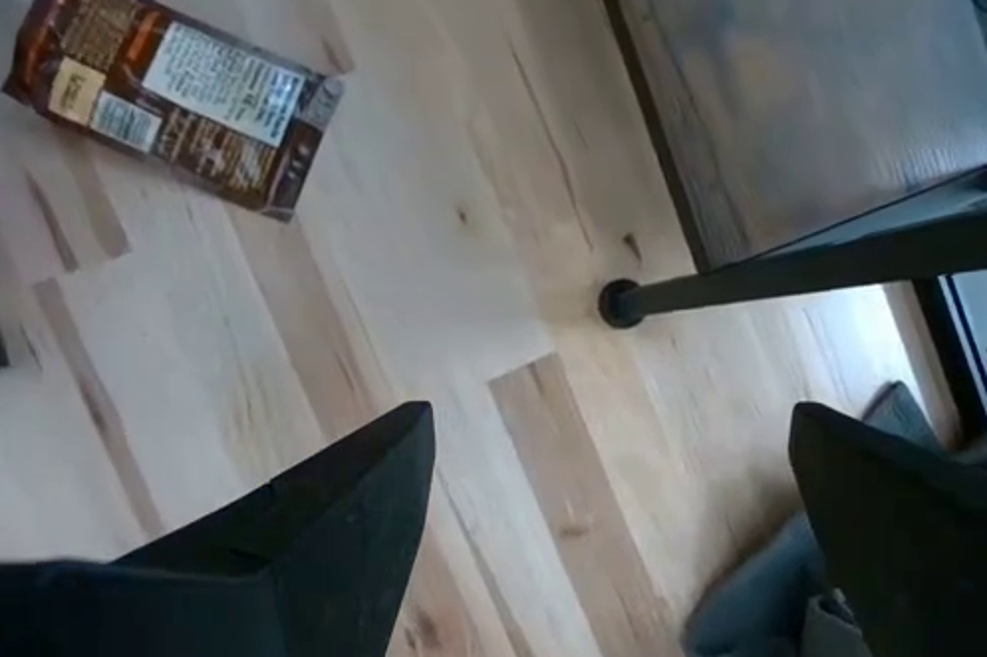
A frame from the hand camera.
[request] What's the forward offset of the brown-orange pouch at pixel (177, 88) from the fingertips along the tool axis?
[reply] 0.223 meters
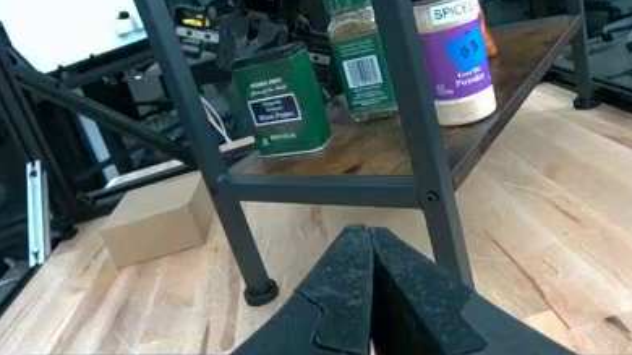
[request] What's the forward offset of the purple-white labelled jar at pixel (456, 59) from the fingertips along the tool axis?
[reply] 0.257 meters
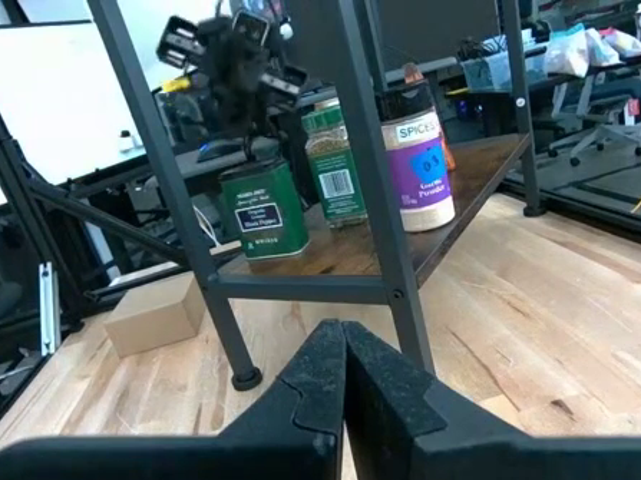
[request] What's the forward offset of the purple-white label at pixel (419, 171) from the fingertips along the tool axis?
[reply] 0.258 meters
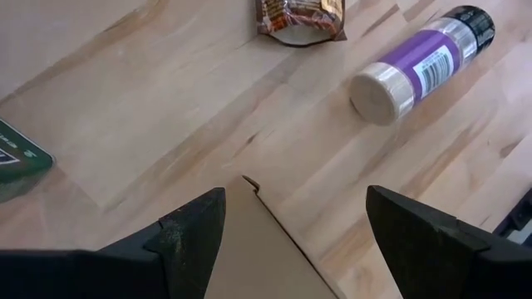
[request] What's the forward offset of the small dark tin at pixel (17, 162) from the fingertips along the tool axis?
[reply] 0.034 meters
